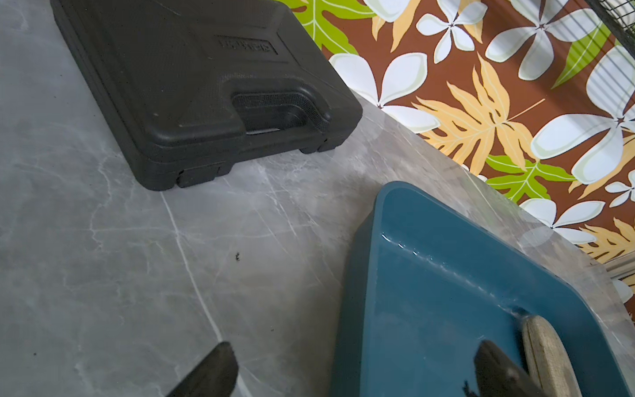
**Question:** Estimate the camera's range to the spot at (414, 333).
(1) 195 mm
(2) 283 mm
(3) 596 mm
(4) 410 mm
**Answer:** 2

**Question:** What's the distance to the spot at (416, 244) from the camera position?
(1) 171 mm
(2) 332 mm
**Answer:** 2

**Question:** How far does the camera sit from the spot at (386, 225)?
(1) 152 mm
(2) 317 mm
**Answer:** 2

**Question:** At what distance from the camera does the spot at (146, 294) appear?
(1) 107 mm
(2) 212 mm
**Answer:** 2

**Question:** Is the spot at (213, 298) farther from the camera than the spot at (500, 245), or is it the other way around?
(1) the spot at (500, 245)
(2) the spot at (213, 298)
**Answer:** 1

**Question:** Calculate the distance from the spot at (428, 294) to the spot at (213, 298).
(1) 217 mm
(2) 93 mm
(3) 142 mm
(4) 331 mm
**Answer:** 1

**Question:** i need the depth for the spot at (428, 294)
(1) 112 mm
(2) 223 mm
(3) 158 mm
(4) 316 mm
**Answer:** 4

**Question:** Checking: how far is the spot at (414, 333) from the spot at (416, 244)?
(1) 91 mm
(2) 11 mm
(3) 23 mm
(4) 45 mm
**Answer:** 1

